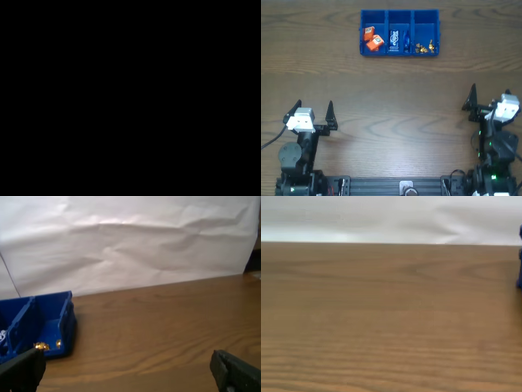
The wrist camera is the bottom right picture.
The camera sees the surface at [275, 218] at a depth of 63.4 cm.
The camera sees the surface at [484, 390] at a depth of 32.3 cm.
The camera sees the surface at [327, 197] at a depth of 60.2 cm.
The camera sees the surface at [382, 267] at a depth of 55.2 cm.
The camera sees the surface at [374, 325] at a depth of 42.4 cm.
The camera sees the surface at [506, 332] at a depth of 39.5 cm.
